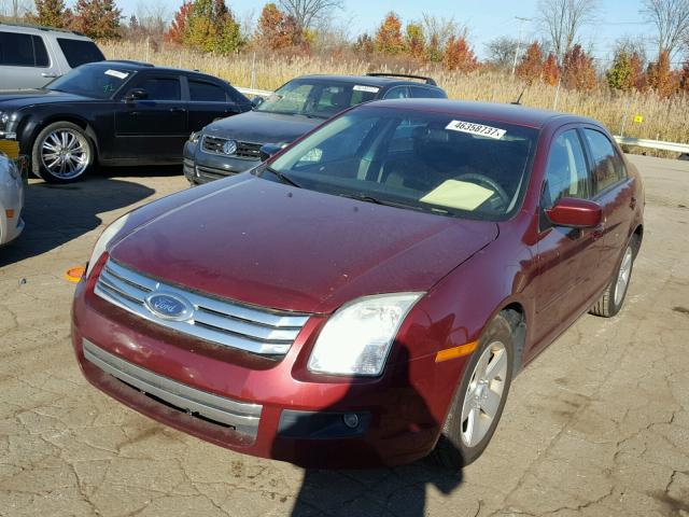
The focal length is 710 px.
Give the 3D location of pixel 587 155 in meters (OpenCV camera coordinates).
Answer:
(1.58, -0.67, 4.65)

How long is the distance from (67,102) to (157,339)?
22.8 ft

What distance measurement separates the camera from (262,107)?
32.1ft

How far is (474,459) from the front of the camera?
130 inches

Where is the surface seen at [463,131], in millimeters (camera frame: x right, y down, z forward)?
(704, -749, 4230)

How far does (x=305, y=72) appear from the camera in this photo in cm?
2555

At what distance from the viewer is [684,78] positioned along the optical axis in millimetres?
34938

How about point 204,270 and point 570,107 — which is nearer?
point 204,270

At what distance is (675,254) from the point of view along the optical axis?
8.31m

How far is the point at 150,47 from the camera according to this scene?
111ft

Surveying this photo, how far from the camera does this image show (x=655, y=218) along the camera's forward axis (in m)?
10.7

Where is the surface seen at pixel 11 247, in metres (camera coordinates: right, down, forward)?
(-2.83, -0.10, 6.08)

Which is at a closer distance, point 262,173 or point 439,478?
point 439,478

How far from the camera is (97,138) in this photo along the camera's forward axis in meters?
9.09

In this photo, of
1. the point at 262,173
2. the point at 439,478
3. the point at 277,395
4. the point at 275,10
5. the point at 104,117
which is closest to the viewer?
the point at 277,395

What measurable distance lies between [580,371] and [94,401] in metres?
2.98

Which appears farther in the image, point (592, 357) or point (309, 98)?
point (309, 98)

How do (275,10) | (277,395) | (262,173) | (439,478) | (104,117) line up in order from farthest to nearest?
(275,10)
(104,117)
(262,173)
(439,478)
(277,395)

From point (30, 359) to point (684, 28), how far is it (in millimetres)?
54680

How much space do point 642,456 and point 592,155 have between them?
80.3 inches

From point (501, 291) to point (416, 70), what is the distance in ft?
93.0

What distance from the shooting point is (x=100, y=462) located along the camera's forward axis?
308 cm

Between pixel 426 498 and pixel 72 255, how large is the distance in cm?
404
